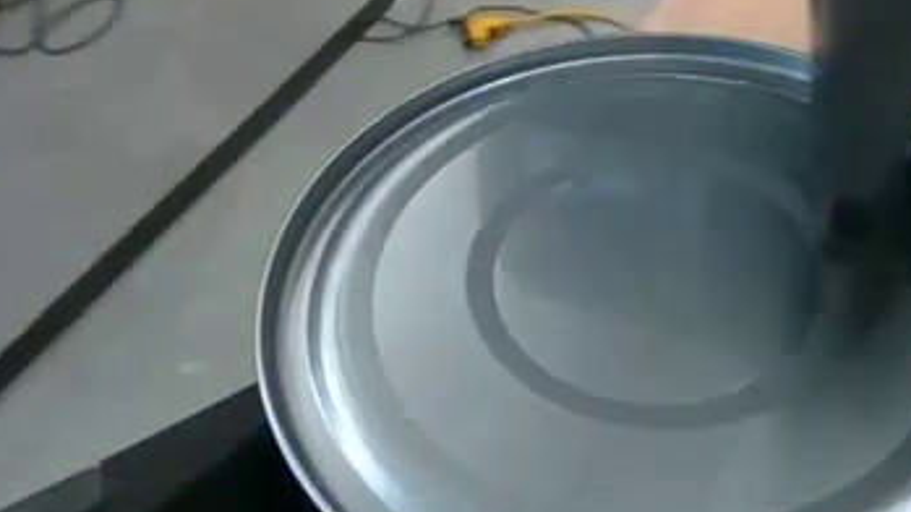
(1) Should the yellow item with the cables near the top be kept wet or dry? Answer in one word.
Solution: Dry
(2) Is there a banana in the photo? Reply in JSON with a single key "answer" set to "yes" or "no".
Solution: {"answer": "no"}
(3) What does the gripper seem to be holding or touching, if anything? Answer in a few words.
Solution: Possibly the round, shiny metal object
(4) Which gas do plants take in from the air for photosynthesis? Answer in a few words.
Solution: Carbon dioxide
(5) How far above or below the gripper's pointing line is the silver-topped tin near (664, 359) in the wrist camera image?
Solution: 1.5 cm up.
